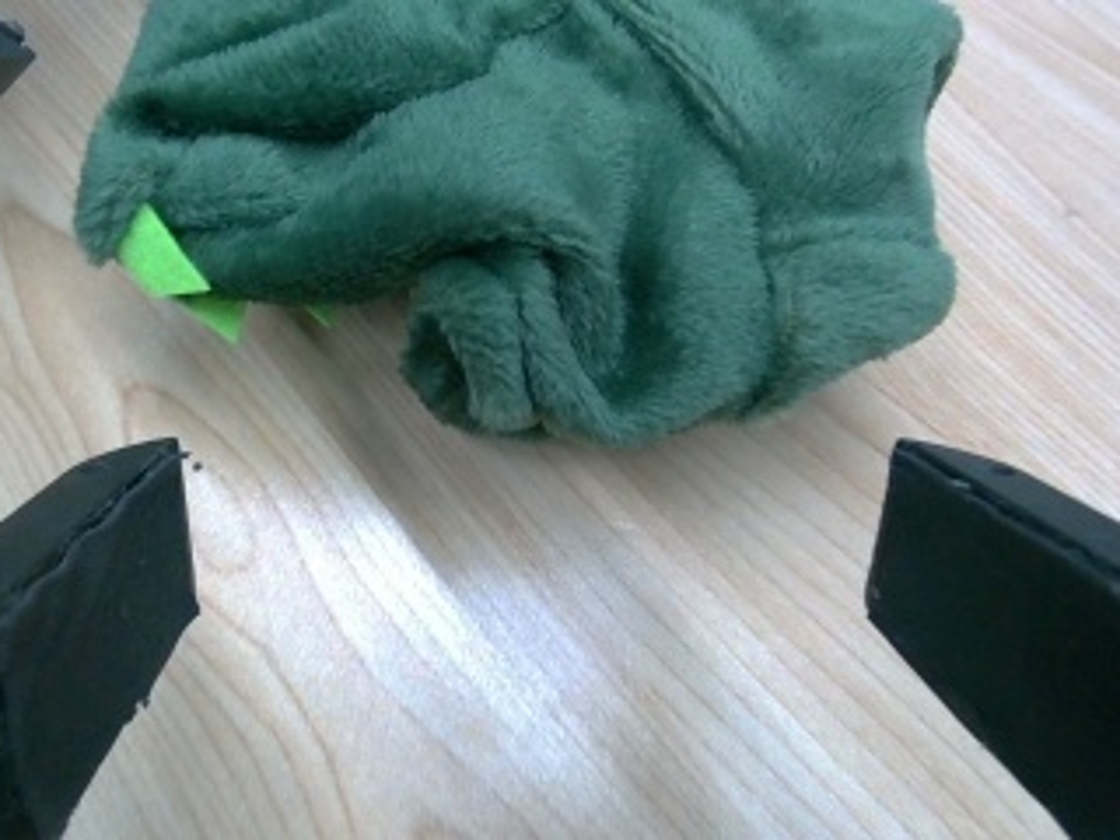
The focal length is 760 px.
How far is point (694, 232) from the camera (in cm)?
11.4
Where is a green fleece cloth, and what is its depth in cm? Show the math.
Pixel: (621, 173)
Edge pixels: (78, 222), (932, 222)
Span in pixels = 932 - 78 = 854 px
True span ≈ 13.7 cm
Distance = focal length × true span / span in pixels = 760 × 13.7 / 854 = 12.2 cm
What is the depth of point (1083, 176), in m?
0.20
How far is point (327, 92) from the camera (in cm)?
11.8
